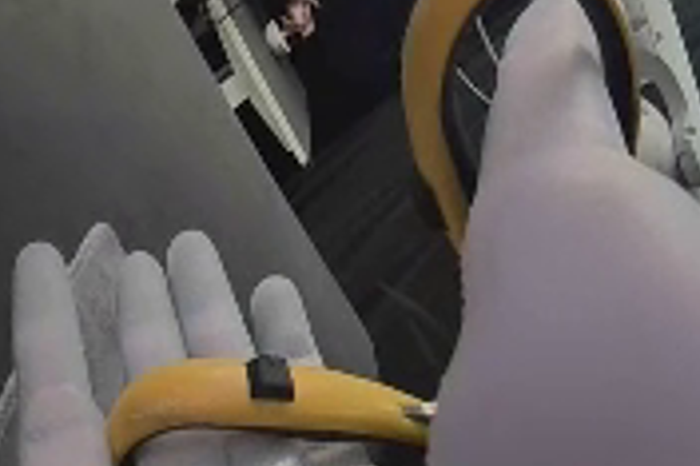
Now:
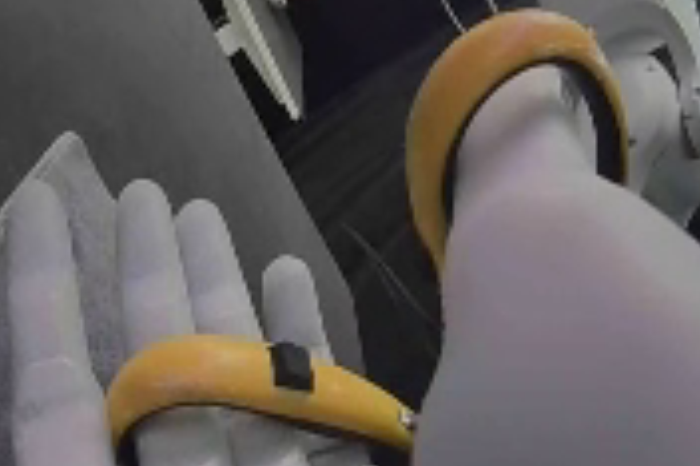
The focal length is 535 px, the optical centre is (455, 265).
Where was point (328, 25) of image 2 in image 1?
[332, 71]
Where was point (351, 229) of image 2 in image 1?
[364, 269]
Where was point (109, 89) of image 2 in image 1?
[133, 173]
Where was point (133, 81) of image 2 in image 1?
[154, 160]
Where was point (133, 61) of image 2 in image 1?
[152, 140]
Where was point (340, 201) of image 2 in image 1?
[351, 242]
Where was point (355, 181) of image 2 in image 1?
[366, 221]
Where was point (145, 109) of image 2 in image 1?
[167, 187]
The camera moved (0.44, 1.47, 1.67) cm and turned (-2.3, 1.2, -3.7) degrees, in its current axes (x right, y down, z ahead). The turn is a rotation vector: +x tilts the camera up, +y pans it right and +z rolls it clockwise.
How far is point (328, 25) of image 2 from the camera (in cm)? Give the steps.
Same point in image 1: (332, 71)
Lens distortion: too large to triangulate
Depth ≈ 241.2 cm
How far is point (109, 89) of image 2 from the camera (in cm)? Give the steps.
Same point in image 1: (133, 173)
Lens distortion: too large to triangulate
Depth ≈ 30.2 cm
